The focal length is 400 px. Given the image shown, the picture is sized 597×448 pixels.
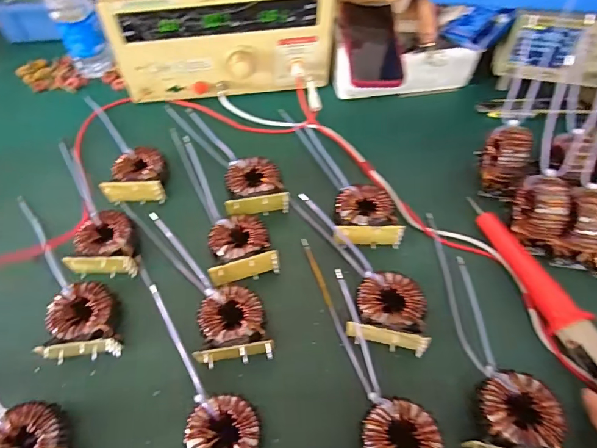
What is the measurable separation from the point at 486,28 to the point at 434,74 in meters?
0.083

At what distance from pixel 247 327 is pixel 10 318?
0.939 feet

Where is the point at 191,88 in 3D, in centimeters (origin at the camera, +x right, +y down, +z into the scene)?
(-17.0, -21.4, 62.0)

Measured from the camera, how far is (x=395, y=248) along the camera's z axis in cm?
49.0

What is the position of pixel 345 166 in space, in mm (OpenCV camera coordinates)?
(63, -79, 563)

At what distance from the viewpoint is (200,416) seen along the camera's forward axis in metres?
0.355

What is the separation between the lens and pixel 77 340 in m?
0.392

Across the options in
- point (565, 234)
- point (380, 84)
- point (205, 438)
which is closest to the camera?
point (205, 438)

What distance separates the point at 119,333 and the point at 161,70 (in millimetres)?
393

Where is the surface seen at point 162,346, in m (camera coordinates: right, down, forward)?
(-0.150, 0.135, 0.429)

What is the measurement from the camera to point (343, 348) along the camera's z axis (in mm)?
430

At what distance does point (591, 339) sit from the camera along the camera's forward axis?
41.0cm

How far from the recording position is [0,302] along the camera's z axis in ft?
1.473

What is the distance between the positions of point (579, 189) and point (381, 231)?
207 mm

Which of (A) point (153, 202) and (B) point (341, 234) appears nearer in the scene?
(B) point (341, 234)

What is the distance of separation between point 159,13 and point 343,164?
32.4 cm

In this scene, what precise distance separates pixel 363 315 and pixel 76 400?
11.94 inches

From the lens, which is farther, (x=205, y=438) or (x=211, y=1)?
(x=211, y=1)

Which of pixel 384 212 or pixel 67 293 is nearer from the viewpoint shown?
pixel 67 293

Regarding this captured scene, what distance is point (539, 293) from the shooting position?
446 mm

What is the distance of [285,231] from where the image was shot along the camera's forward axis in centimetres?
51.0

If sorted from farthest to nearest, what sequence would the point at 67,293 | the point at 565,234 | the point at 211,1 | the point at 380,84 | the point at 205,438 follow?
1. the point at 380,84
2. the point at 211,1
3. the point at 565,234
4. the point at 67,293
5. the point at 205,438

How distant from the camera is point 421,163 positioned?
0.606 m
